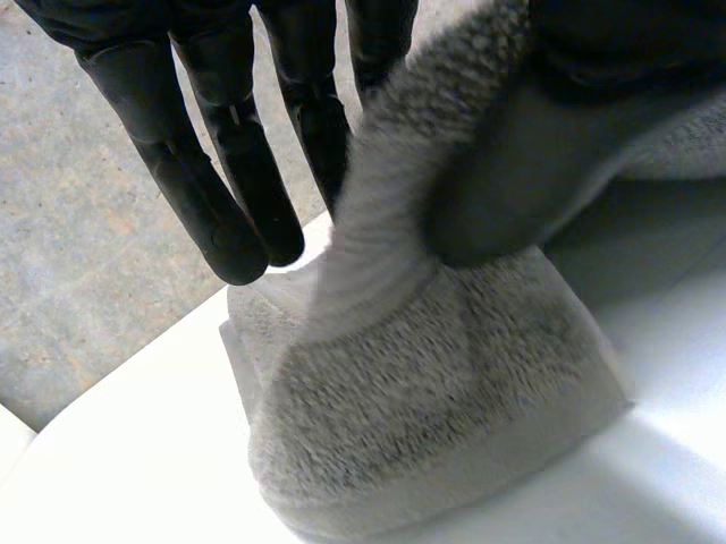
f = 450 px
Point (197, 314) from point (292, 183), distance? I need it in centimeters.

23

If I'm looking through this camera, how far away is point (197, 314)? I need it in centimeters.

59

What's the camera depth reading for point (101, 262)? I need it in centimeters.

58

Find the depth of point (143, 404). I need it in centimeters.

42

Estimate depth: point (163, 265). I need it in centimeters.

61

What is the true 3D distance from point (143, 404) to point (163, 265)? I need it in centimeters.

24

